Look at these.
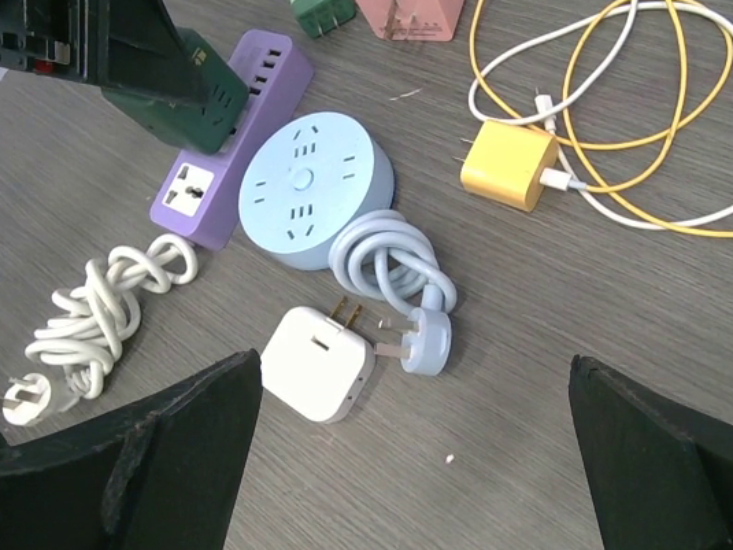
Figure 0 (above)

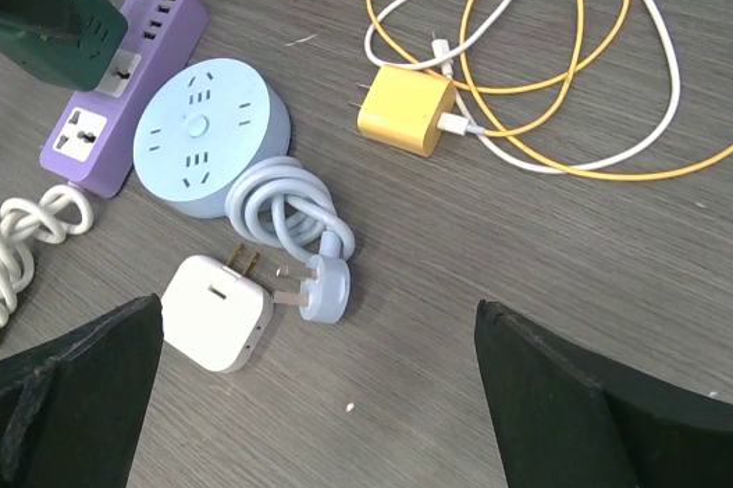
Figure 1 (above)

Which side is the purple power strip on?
left

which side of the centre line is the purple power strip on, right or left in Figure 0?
left

